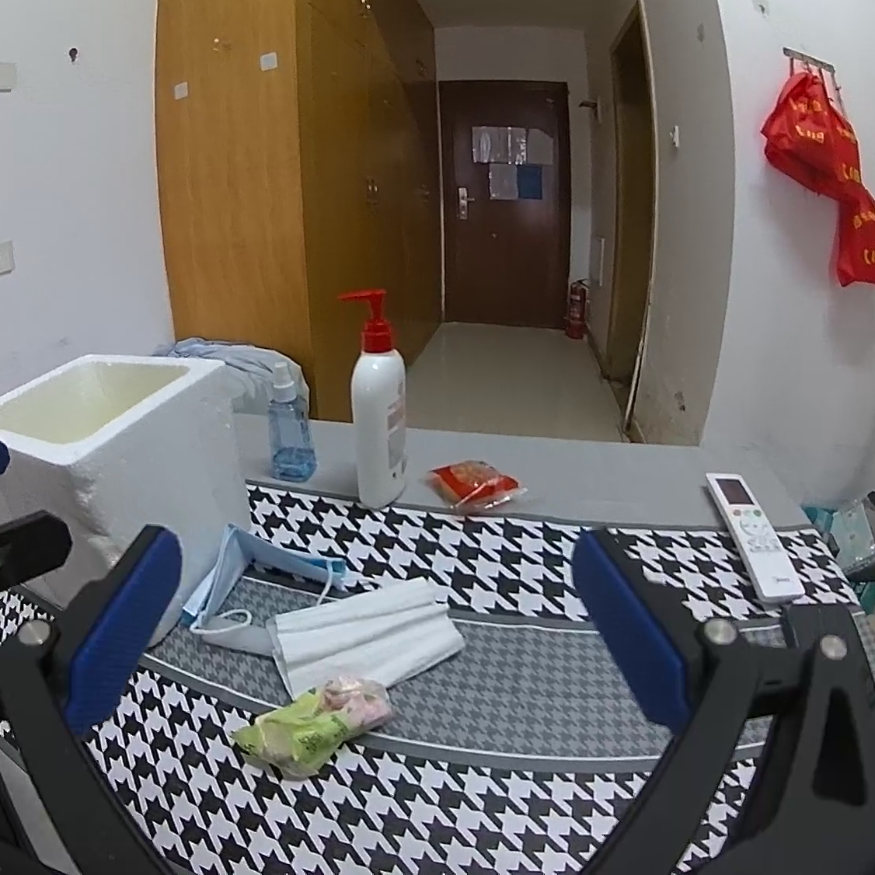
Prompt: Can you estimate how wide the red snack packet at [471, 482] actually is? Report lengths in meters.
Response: 0.077 m.

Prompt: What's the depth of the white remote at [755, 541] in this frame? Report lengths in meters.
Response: 0.307 m.

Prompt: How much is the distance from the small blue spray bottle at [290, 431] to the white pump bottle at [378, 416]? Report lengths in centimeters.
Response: 11.7 cm.

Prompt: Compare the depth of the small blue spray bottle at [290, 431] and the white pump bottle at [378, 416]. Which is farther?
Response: The small blue spray bottle.

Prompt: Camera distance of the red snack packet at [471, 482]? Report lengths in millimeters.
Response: 437 mm.

